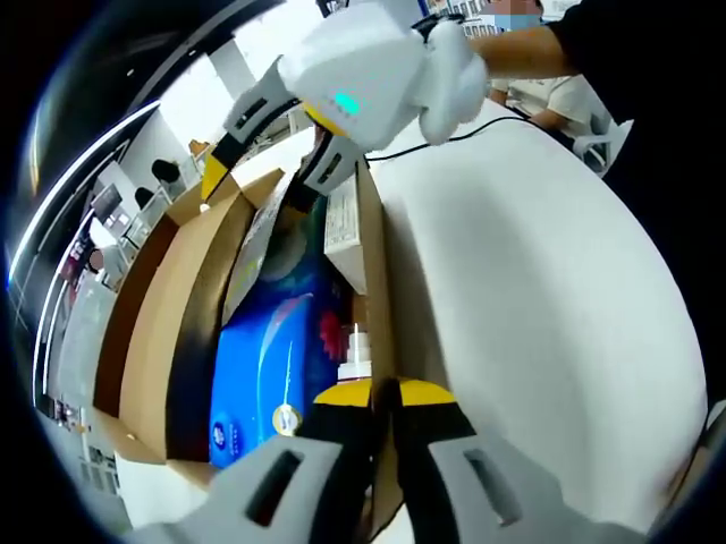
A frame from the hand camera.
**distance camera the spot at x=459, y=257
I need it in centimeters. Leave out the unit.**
21.0

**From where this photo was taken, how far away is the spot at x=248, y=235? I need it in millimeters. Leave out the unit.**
220

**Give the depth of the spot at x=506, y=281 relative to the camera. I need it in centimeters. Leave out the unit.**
18.2

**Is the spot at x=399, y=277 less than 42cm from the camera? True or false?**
true

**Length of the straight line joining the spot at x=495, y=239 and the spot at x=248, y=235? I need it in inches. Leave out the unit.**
9.8

